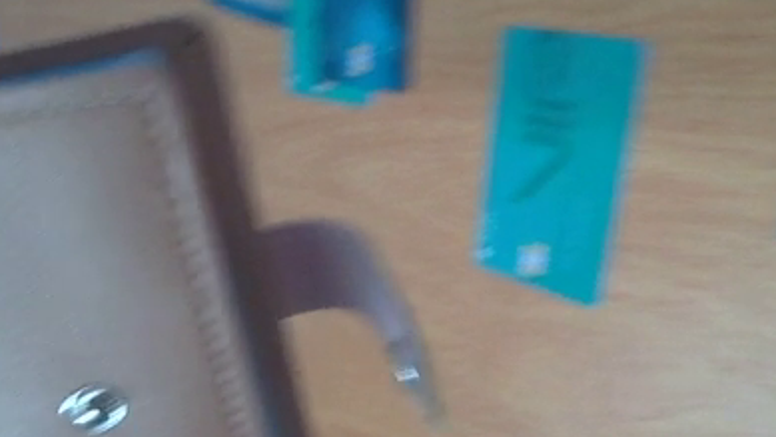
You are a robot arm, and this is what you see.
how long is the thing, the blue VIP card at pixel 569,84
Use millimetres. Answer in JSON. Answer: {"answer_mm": 83}
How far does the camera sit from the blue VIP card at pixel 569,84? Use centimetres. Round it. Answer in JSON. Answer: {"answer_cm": 25}
